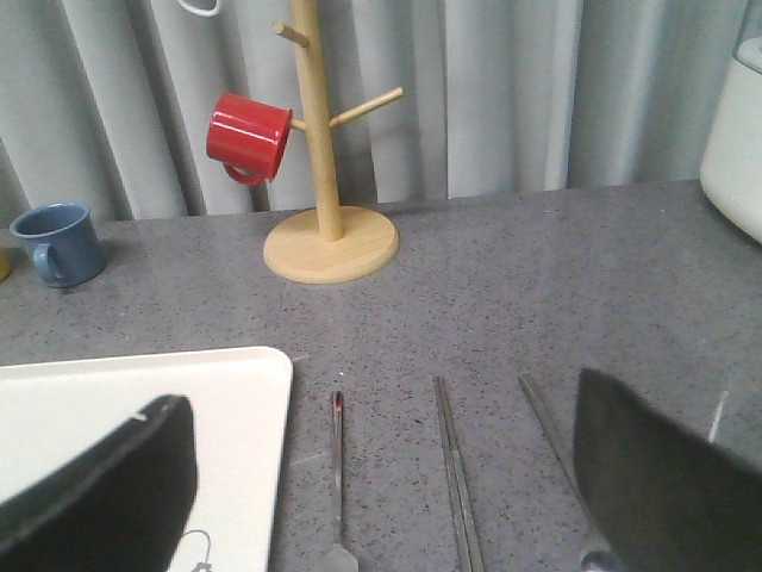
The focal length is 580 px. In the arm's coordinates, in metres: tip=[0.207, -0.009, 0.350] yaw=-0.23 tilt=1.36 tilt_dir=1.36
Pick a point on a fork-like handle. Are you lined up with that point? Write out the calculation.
Fork-like handle: at (336, 478)
Spot straight below the gripper: below the image
Gap right in the image ~ -0.060 m
Gap up in the image ~ 0.179 m
Image right, in the arm's axes = (cos(yaw), sin(yaw)) = (cos(-0.23), sin(-0.23)) = (0.974, -0.228)
Image up, in the arm's axes = (-sin(yaw), cos(yaw)) = (0.228, 0.974)
Move = gap right * image right + gap up * image up = -0.060 * (0.974, -0.228) + 0.179 * (0.228, 0.974) = (-0.018, 0.188) m
New position = tip + move = (0.207, -0.009) + (-0.018, 0.188) = (0.189, 0.179) m
Distance to move = sqrt((-0.018)**2 + 0.188**2) = 0.189 m
Lined up (within 0.02 m)? 0.189 >= 0.02, so no
